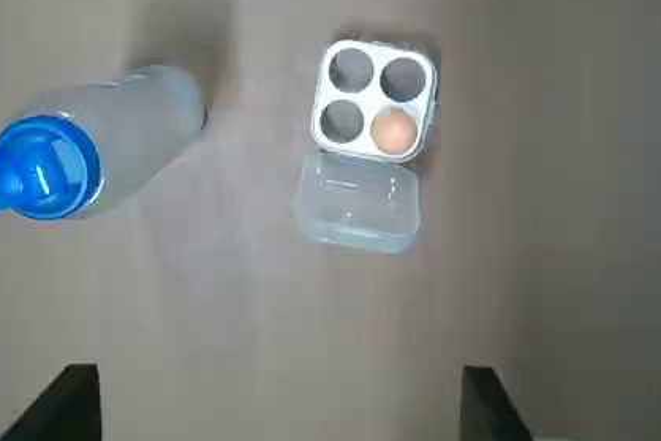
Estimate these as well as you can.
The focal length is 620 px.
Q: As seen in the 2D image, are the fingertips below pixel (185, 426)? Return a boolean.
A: False.
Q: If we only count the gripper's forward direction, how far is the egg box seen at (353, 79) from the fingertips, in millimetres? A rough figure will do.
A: ~426 mm.
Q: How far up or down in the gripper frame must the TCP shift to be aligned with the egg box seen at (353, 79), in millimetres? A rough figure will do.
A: Up by 87 mm.
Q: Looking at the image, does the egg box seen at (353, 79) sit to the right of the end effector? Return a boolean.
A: True
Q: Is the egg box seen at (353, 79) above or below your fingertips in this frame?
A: Above.
